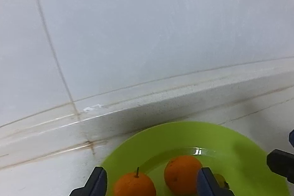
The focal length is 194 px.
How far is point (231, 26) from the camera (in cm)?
19.9
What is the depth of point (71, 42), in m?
0.159
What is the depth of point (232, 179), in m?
0.196
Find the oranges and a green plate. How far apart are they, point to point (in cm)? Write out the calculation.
Oranges: pixel (134, 191), depth ≈ 16.3 cm
Green plate: pixel (258, 157), depth ≈ 19.8 cm
Offset in the image plane ≈ 14.0 cm
Depth offset = 19.8 - 16.3 = 3.5 cm
Distance = √(offset in the image plane² + depth offset²) = √(14.0² + 3.5²) = 14.4 cm
